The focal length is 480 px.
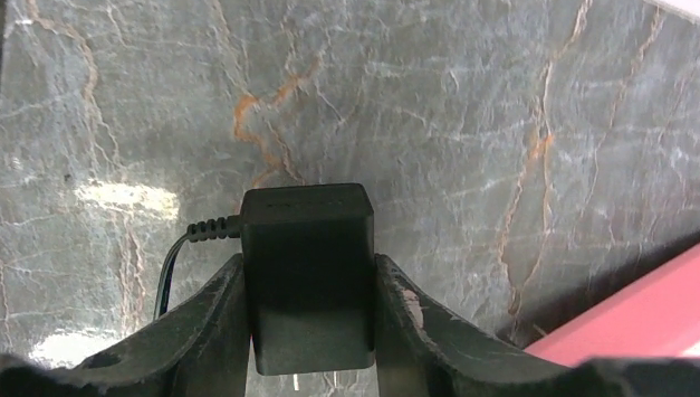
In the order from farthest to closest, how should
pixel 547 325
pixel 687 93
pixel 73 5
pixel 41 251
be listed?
pixel 547 325
pixel 687 93
pixel 41 251
pixel 73 5

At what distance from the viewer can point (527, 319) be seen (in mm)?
201

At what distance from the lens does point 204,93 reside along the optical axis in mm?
141

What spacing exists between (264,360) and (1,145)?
9.8 centimetres

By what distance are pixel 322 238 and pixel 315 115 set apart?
4.4cm

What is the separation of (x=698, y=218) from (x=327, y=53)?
0.540 feet

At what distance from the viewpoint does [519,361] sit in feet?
0.240

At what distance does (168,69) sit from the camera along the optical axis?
0.136 m

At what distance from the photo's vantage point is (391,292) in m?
0.112

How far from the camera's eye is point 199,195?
0.152 metres

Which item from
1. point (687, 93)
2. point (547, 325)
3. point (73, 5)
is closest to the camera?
point (73, 5)

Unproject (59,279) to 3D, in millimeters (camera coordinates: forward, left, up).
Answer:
(151, 96, -26)

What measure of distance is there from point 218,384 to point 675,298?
16.5 centimetres

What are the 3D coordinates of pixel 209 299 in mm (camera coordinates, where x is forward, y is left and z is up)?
(105, 31, -22)

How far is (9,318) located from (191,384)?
0.414 feet

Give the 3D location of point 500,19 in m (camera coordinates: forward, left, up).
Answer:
(0.153, -0.046, 0.055)

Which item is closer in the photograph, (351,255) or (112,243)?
(351,255)

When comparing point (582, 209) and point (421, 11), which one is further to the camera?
point (582, 209)

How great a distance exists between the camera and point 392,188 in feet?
0.545

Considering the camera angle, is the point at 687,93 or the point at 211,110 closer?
the point at 211,110

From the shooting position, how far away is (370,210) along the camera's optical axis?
0.423 feet

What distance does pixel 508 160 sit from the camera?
172 millimetres

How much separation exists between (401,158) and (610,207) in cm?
8.7
